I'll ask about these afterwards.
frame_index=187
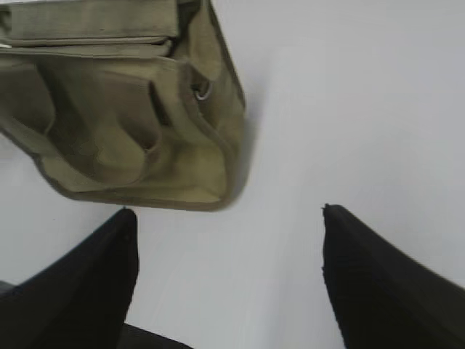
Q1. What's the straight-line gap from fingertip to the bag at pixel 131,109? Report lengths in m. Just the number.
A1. 0.225

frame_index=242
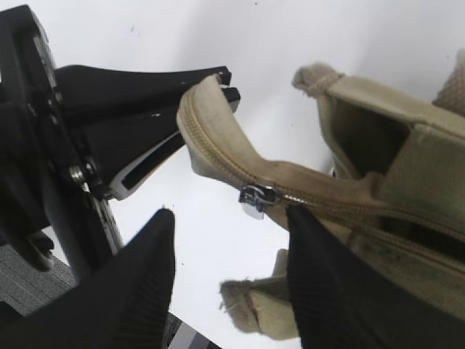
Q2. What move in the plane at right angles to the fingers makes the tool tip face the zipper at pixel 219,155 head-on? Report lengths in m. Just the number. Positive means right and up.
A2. (-0.004, 0.025)

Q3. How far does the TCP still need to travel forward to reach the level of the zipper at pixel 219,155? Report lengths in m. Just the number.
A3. 0.011

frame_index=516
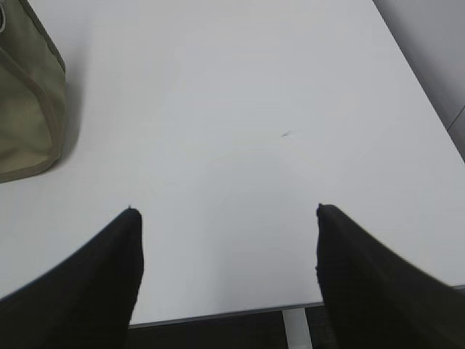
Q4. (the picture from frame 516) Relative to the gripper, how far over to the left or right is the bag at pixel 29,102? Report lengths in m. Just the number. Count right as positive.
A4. -0.192

